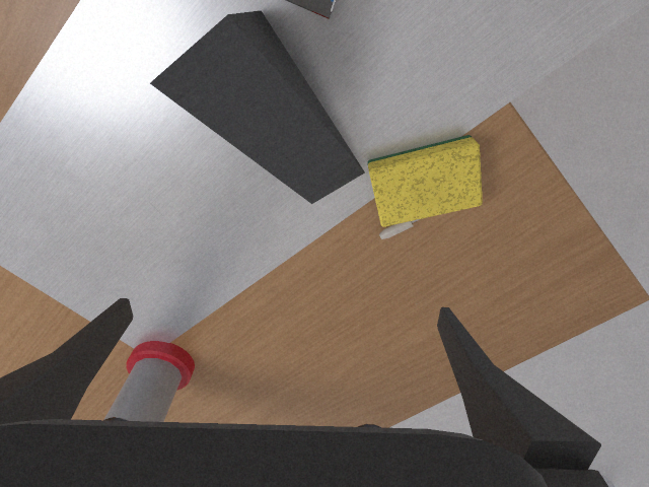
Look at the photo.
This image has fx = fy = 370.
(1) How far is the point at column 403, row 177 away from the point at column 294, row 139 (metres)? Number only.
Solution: 0.107
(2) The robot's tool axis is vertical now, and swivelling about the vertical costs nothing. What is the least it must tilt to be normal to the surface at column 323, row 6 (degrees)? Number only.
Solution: 0
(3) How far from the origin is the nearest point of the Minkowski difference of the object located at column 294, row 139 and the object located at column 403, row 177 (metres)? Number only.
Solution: 0.004
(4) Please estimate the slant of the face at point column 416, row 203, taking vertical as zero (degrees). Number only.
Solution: 90
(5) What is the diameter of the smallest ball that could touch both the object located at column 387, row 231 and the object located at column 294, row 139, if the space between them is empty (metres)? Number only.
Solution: 0.066
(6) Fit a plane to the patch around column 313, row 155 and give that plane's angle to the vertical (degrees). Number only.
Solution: 57
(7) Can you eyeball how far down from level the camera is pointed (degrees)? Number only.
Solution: 57
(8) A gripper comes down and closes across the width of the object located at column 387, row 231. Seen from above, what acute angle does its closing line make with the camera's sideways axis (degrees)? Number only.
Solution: 55
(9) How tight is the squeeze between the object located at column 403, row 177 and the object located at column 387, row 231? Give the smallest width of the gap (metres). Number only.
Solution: 0.006
